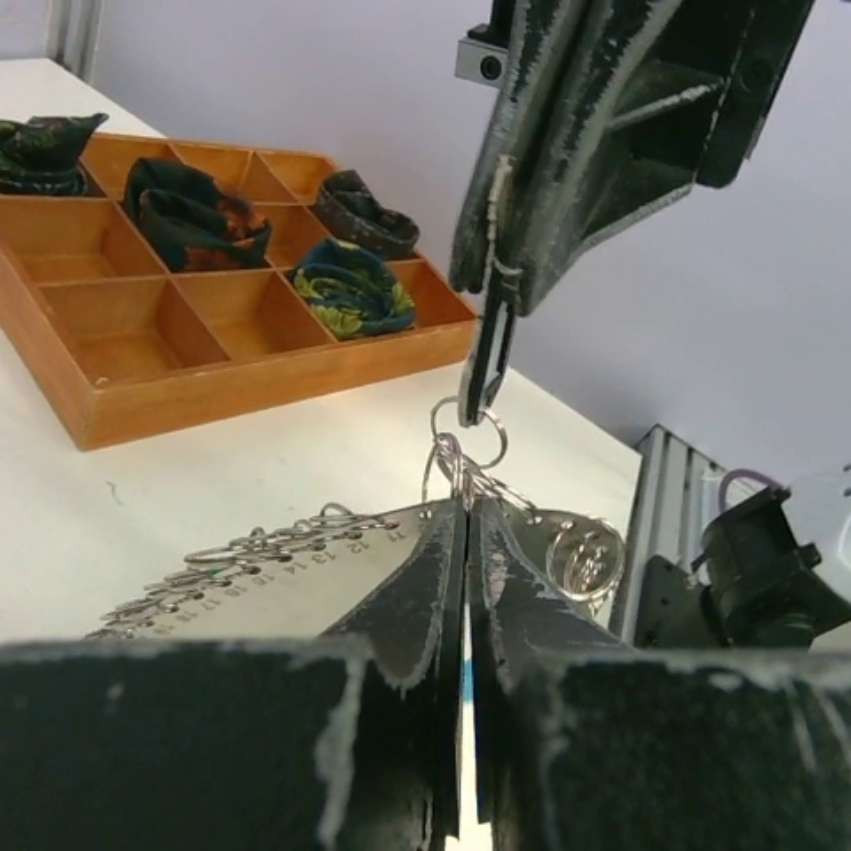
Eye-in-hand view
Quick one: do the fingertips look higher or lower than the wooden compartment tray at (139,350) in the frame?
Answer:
lower
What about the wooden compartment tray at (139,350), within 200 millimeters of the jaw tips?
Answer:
nope
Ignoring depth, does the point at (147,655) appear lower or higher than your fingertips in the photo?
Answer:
lower
